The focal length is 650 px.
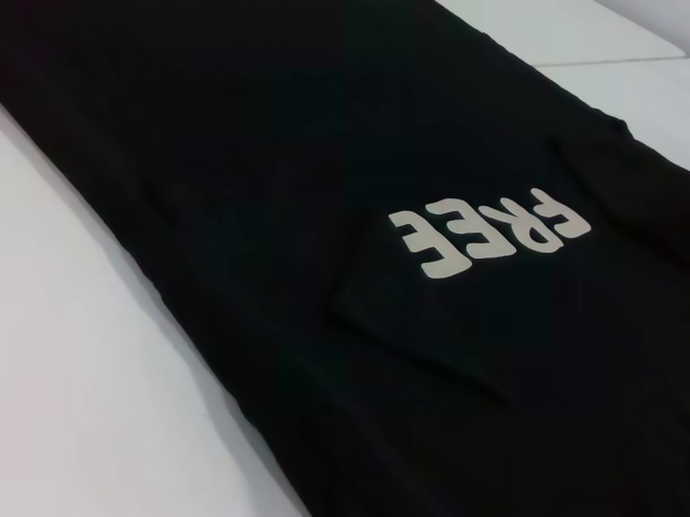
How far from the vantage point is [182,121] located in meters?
0.375

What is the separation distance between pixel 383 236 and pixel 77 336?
155 mm

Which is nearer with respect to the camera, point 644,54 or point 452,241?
point 452,241

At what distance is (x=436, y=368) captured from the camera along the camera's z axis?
0.274 m

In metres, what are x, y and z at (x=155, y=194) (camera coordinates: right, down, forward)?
(-0.086, -0.032, 0.312)

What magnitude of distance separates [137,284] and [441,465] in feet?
0.458

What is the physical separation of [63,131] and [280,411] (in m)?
0.192

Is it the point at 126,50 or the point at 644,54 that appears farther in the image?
the point at 644,54

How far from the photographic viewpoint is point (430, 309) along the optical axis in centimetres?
30.1

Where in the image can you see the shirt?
(270, 163)

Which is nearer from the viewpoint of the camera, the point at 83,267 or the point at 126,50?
the point at 83,267

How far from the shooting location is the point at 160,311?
263 millimetres

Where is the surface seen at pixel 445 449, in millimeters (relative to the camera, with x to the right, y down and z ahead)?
(40, 70, 246)

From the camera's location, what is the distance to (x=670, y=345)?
0.336 meters

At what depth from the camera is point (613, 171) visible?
47.8 centimetres

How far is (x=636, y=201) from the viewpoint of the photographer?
0.448 metres

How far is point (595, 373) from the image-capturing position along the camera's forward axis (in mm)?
303

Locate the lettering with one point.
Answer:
(492, 232)

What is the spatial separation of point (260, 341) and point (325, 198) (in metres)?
0.124
